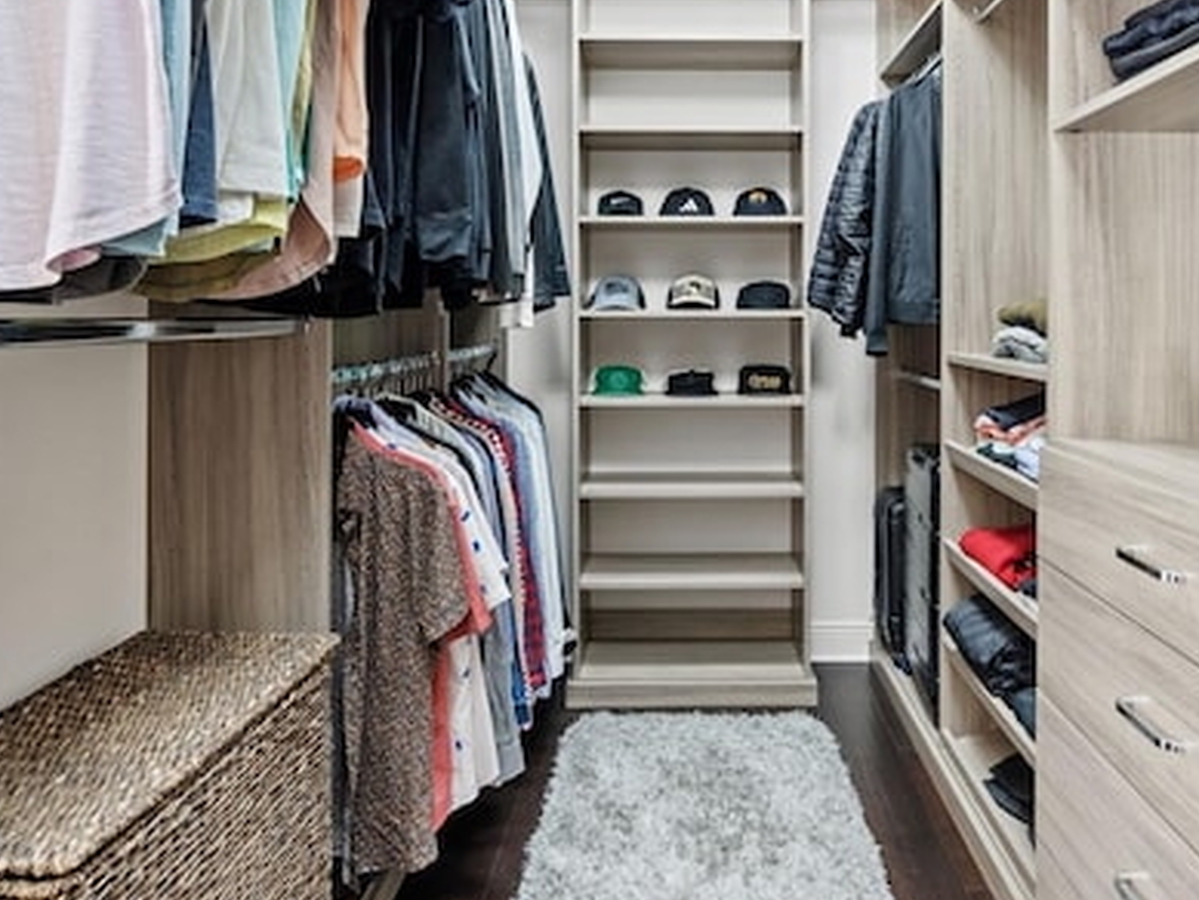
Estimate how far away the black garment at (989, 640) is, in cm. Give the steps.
Endpoints: (959, 599), (1031, 686)
Real size ≈ 23.0 cm
Apparent size = √((1031 - 959)² + (686 - 599)²) = 113 px
Focal length ≈ 1030 px
Distance from the camera = focal length · real size / apparent size = 1030 · 23.0 / 113 = 209.6 cm
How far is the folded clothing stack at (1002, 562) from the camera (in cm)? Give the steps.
Endpoints: (958, 544), (1035, 544)
Real size ≈ 15.8 cm
Apparent size = 1035 - 958 = 77 px
Distance from the camera = focal length · real size / apparent size = 1030 · 15.8 / 77 = 211.4 cm
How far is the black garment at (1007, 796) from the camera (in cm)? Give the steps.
Endpoints: (1020, 755), (1020, 824)
Real size ≈ 13.7 cm
Apparent size = 824 - 755 = 69 px
Distance from the camera = focal length · real size / apparent size = 1030 · 13.7 / 69 = 204.5 cm
